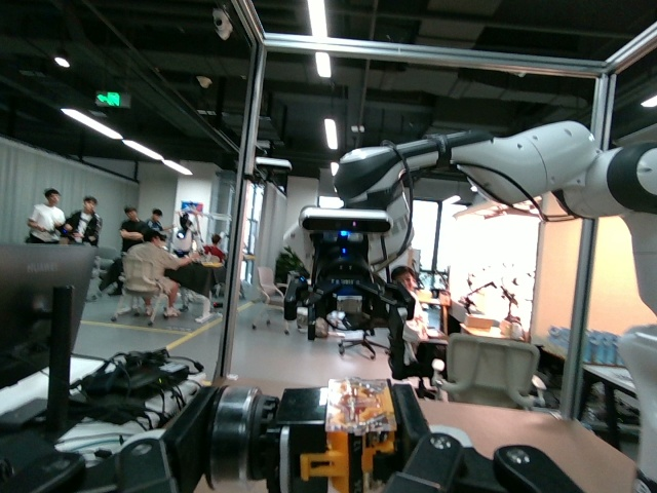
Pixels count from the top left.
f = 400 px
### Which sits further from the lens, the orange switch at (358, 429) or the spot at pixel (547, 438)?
the spot at pixel (547, 438)

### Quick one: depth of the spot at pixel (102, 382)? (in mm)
1058mm

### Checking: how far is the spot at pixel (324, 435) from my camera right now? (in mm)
127mm

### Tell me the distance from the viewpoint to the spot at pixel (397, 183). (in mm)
514mm

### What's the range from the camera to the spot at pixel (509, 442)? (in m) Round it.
1.12m

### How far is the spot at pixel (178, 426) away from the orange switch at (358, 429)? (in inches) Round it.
2in

